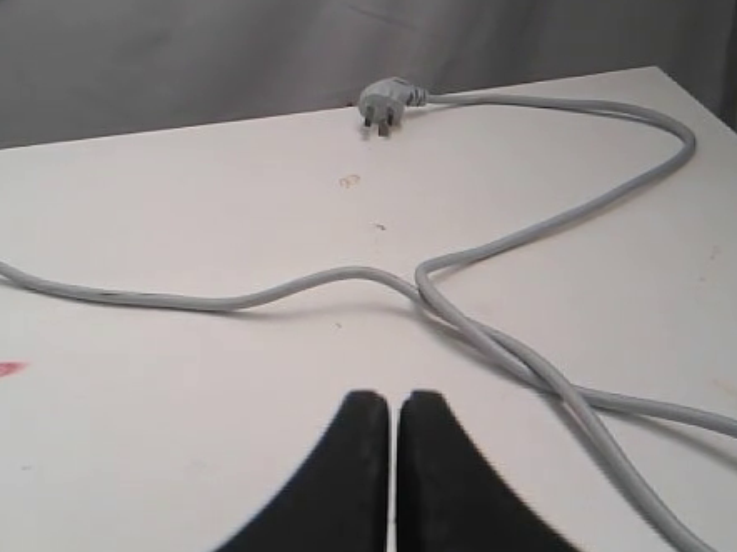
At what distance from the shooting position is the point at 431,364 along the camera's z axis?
40.3 centimetres

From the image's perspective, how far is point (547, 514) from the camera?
32.5 centimetres

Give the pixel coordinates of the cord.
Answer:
[516,349]

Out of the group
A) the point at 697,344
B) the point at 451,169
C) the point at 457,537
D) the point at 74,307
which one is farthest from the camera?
the point at 451,169

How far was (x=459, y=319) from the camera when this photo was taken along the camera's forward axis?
16.05 inches

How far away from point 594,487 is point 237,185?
33.9 centimetres

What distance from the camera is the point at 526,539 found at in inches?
3.04

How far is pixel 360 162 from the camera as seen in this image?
590mm

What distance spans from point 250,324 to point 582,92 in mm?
366

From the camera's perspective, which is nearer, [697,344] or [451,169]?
[697,344]

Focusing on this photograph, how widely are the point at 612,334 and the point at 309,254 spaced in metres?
0.185

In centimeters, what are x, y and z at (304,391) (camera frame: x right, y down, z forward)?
(-3.1, 5.5, 39.5)

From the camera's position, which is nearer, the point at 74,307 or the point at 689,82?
the point at 74,307

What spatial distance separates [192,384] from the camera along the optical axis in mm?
407

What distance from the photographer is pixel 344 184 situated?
1.858 feet

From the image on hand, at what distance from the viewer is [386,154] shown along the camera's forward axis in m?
0.600

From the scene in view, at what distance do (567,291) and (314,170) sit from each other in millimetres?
221

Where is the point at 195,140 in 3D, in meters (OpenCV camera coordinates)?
(-0.135, -0.106, 0.645)
